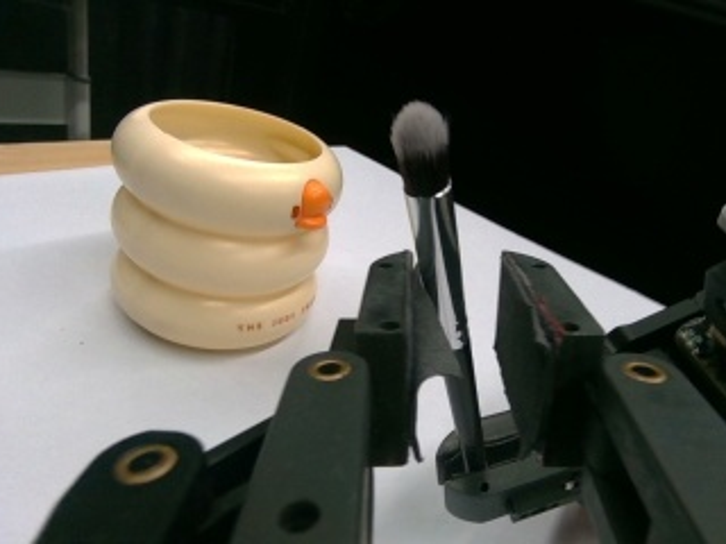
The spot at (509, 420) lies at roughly 159 millimetres from the camera.
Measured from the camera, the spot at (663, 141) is 681 millimetres away.
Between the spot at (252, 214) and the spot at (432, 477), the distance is 138 millimetres.
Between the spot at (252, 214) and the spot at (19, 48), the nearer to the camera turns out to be the spot at (252, 214).
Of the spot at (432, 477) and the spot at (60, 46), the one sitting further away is the spot at (60, 46).
